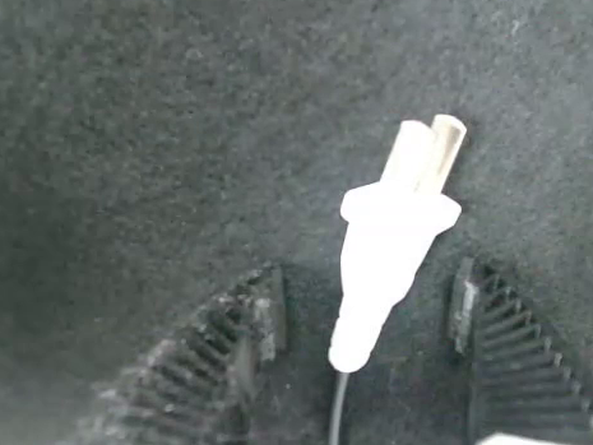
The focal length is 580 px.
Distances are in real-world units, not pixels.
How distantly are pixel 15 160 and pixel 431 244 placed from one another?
8.4 centimetres

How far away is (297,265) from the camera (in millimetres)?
121

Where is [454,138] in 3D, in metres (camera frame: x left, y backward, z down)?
(-0.030, -0.106, -0.016)

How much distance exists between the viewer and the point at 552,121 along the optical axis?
0.109m

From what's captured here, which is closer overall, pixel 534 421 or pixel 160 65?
pixel 534 421

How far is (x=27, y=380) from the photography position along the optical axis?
0.435 feet

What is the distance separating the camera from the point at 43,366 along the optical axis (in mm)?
131

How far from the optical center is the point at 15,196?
0.391ft

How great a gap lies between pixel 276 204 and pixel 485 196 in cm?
4.2

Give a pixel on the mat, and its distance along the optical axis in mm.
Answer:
(86, 63), 110 mm

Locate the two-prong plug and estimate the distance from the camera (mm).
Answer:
(387, 236), 103 mm

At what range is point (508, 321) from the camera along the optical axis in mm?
101

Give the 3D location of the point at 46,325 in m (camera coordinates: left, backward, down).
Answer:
(0.053, -0.128, 0.022)

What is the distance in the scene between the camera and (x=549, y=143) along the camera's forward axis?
4.34 inches

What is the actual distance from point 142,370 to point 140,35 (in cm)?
6.0

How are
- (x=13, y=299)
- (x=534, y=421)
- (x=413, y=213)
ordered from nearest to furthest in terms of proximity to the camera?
(x=534, y=421) → (x=413, y=213) → (x=13, y=299)

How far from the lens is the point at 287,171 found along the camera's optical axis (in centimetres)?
11.5

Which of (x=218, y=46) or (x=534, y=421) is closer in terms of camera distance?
(x=534, y=421)
